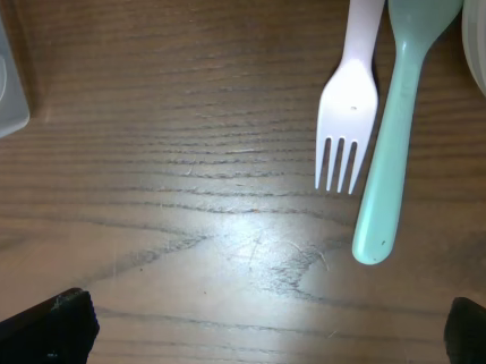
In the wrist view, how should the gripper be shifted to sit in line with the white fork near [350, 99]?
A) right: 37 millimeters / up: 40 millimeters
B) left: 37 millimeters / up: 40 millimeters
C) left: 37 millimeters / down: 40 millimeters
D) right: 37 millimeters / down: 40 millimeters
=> A) right: 37 millimeters / up: 40 millimeters
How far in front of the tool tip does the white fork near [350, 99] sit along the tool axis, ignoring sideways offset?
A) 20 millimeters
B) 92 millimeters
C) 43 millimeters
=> B) 92 millimeters
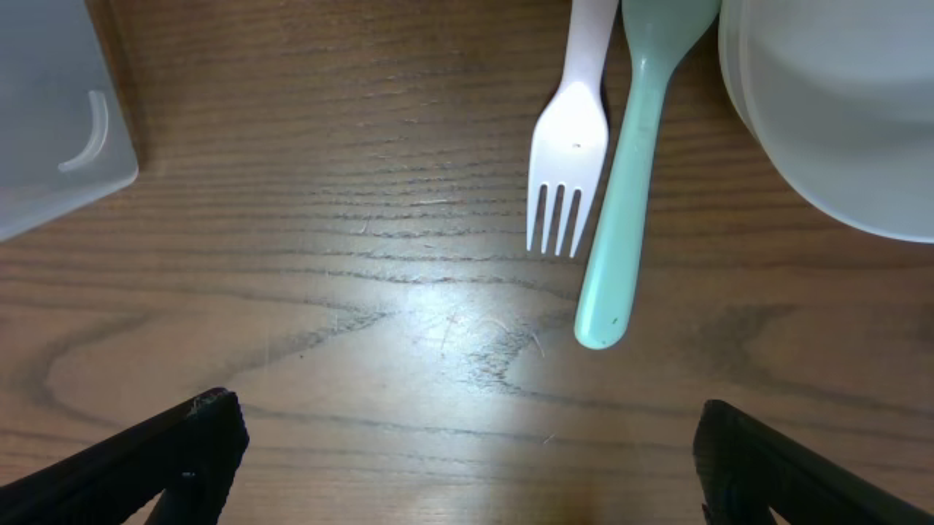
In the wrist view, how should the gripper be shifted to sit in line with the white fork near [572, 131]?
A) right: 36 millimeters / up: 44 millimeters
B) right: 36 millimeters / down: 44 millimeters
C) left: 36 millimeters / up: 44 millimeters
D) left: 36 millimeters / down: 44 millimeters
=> A) right: 36 millimeters / up: 44 millimeters
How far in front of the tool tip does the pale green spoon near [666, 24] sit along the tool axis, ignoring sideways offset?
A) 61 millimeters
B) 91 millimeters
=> B) 91 millimeters
